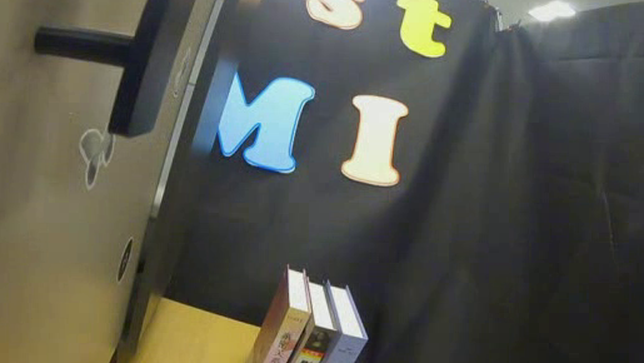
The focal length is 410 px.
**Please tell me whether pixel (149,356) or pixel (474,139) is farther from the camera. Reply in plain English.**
Pixel (474,139).

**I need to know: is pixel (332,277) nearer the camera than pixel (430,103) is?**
Yes

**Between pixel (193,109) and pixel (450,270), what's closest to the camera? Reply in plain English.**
It looks like pixel (193,109) is nearer.

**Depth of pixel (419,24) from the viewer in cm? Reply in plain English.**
That's 127.4 cm.

